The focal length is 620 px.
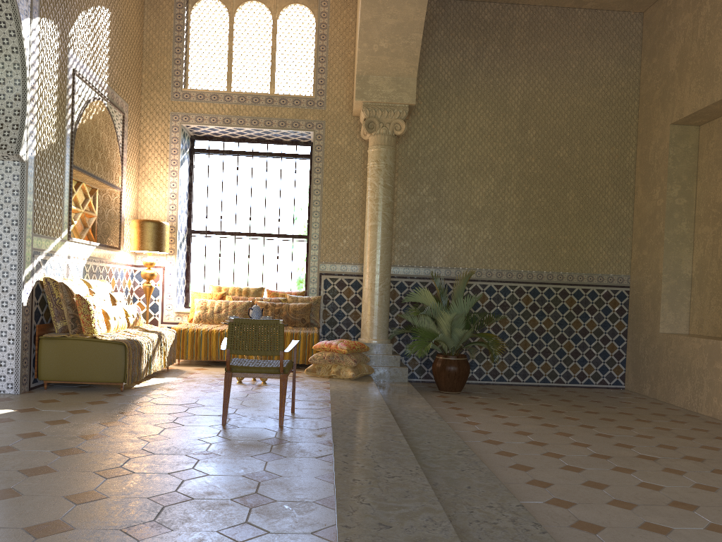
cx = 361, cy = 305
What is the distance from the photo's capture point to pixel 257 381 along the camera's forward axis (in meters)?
10.4

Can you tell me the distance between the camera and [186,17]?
1336 centimetres

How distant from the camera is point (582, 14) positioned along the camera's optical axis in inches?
540

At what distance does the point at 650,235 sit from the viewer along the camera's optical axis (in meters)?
13.1

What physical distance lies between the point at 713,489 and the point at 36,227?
29.6ft

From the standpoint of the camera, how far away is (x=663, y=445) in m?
8.54

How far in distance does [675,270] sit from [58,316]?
37.2 feet

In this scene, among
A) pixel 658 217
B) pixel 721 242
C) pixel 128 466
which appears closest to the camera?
pixel 128 466

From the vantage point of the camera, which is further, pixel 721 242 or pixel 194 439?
pixel 721 242

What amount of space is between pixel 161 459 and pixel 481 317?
8.19 m

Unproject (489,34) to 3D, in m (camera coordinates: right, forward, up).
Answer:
(2.80, 13.61, 5.90)

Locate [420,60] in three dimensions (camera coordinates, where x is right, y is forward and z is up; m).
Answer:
(1.29, 13.54, 5.32)

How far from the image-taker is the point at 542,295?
13.8 meters

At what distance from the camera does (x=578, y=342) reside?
13.9 meters

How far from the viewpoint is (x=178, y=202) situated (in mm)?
13312

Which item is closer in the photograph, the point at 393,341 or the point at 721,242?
the point at 721,242

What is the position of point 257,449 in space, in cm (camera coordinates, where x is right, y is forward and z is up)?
(-99, 600, -138)

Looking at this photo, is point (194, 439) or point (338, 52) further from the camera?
point (338, 52)

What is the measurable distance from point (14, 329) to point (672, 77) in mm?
12629

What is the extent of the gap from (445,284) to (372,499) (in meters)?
9.35

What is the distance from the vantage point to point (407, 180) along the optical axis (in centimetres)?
1359

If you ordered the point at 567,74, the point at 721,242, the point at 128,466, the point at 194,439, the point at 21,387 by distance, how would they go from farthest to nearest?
1. the point at 567,74
2. the point at 721,242
3. the point at 21,387
4. the point at 194,439
5. the point at 128,466

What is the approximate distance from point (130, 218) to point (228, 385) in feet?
23.0
